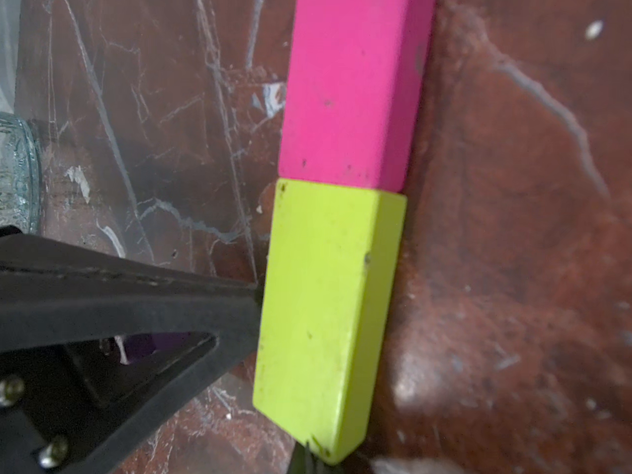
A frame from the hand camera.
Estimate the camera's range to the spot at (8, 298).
Along the camera's viewing axis, the spot at (8, 298) is 7.4 centimeters out.

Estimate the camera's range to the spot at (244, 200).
Along the camera's viewing axis, the spot at (244, 200) is 11.7 centimeters out.

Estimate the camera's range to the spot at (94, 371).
Along the camera's viewing axis, the spot at (94, 371) is 10.5 centimeters out.

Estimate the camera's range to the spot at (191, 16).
Along the camera's viewing axis, the spot at (191, 16) is 13.7 centimeters out.

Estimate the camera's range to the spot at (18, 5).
Along the camera's viewing axis, the spot at (18, 5) is 33.0 centimeters out.

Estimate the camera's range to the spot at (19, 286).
Along the camera's viewing axis, the spot at (19, 286) is 7.9 centimeters out.

